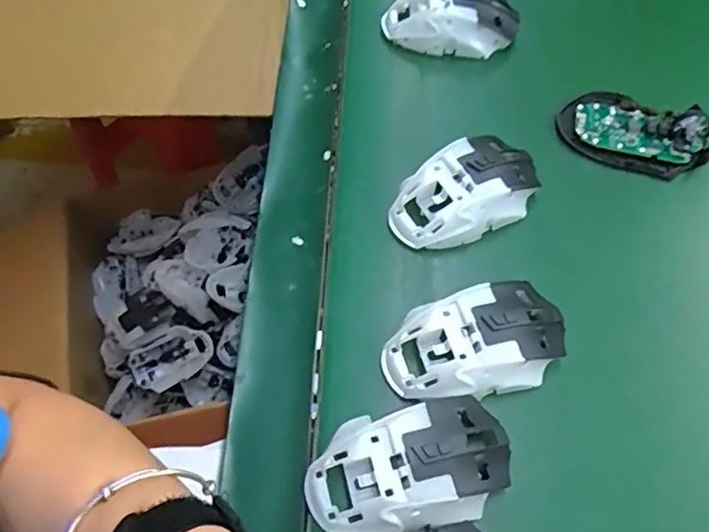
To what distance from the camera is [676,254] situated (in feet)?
1.403

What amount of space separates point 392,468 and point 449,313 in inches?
3.88

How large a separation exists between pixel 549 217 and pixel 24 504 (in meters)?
0.370

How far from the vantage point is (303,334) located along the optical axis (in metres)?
0.372

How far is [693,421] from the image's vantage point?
0.408m

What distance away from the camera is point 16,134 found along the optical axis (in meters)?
1.252

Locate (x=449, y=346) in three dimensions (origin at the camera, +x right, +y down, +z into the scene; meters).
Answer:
(0.058, 0.049, 0.342)

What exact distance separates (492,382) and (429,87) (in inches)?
10.69

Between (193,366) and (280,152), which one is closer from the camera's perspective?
(280,152)

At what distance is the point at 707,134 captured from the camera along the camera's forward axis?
0.441 metres

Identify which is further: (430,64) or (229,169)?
(229,169)

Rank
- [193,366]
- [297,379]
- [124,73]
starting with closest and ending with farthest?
1. [297,379]
2. [193,366]
3. [124,73]

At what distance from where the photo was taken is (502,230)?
0.414m

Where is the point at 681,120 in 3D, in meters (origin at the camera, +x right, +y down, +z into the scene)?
(0.254, -0.113, 0.436)

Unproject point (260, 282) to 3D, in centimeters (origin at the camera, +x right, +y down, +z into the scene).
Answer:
(-6.5, 1.1, 38.8)

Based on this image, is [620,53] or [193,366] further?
[193,366]

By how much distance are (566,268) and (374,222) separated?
149 millimetres

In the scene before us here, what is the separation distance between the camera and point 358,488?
31.1 cm

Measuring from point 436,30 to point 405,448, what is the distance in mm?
344

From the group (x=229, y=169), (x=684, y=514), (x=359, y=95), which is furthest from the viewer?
(x=229, y=169)

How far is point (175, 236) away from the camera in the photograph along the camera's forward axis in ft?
2.802

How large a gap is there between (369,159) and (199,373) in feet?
1.505

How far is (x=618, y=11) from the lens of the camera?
20.72 inches
